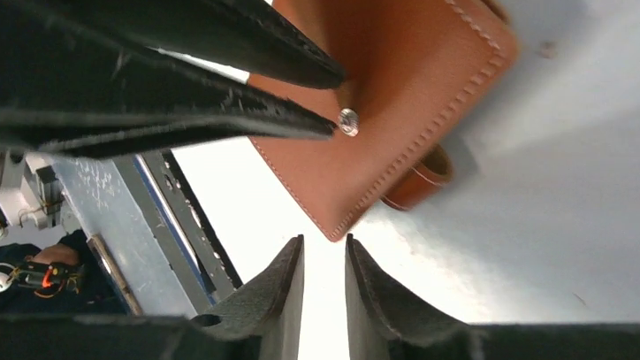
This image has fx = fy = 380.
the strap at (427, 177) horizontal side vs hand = right
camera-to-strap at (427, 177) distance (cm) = 12
